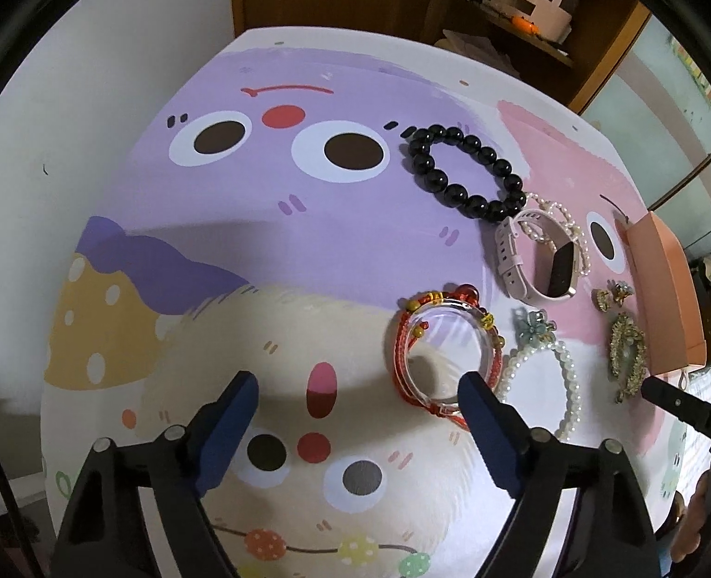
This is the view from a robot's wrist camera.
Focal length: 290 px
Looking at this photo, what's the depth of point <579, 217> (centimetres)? 20.2
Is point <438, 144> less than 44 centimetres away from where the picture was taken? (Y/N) Y
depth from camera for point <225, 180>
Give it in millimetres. 159
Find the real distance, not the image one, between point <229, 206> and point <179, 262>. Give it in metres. 0.044
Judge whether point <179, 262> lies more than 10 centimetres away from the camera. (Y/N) Y
